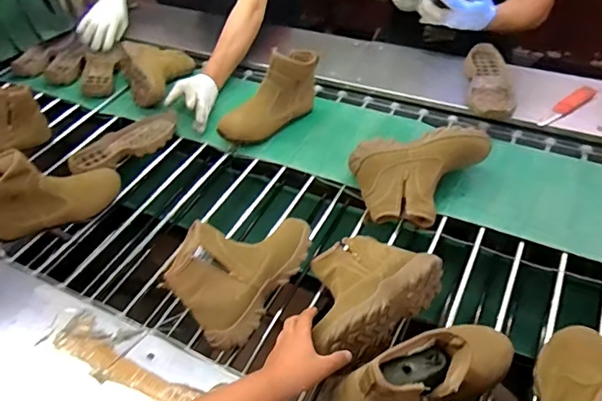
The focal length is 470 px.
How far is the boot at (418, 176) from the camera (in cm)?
92.1
